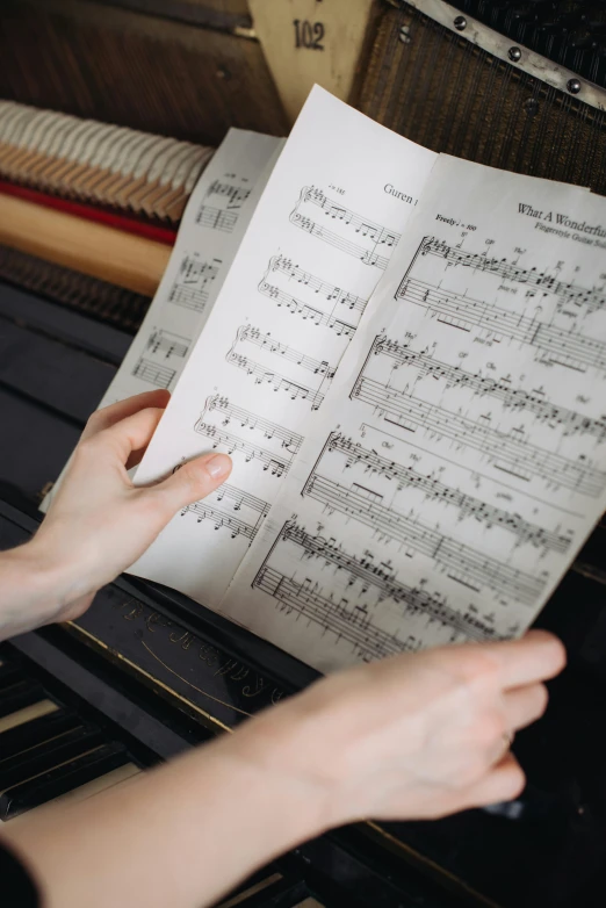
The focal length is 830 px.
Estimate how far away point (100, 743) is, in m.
0.48
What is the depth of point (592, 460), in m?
0.40
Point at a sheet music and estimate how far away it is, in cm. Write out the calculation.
Location: (282, 332)
Endpoints: (178, 586), (369, 120)
Apparent span = √((369 - 178)² + (586 - 120)²) = 504 px
Real span ≈ 28.0 cm
Distance = focal length × real span / apparent span = 830 × 28.0 / 504 = 46.1 cm
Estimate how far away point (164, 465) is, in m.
0.46
